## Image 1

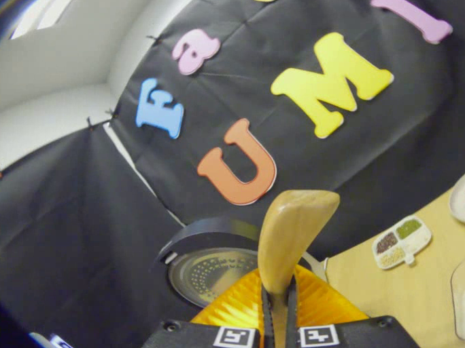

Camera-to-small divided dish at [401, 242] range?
413 mm
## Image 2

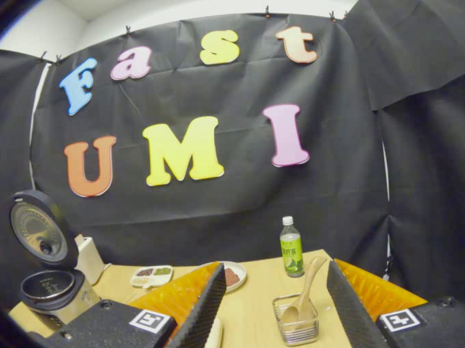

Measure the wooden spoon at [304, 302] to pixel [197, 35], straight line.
1393 mm
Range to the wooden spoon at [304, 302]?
331 mm
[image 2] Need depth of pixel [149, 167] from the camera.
956 mm
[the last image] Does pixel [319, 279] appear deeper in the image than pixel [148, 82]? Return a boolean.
False
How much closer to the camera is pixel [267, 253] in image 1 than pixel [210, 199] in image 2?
841 mm
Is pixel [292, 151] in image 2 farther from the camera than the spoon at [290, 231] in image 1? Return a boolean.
True
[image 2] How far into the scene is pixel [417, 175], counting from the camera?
638 mm
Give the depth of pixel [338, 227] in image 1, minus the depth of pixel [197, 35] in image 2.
-311 mm
